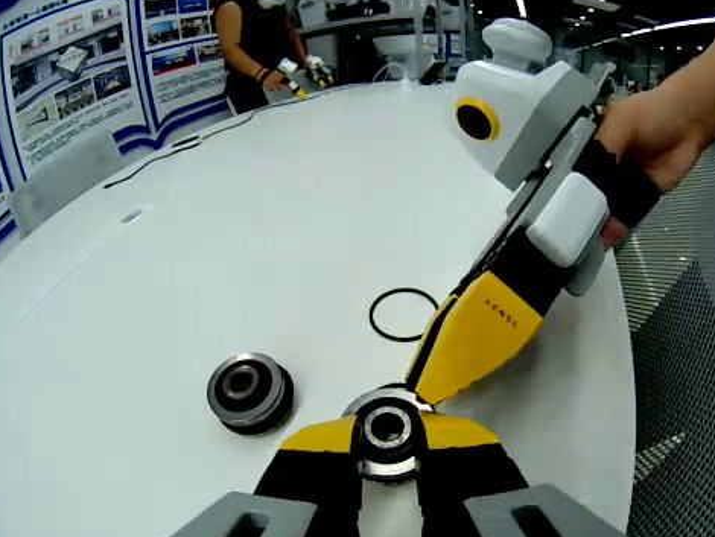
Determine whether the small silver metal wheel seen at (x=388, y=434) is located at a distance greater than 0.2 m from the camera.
No

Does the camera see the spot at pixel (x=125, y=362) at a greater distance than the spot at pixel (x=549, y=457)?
Yes

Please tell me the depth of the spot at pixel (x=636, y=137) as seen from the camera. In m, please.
Approximately 0.106 m

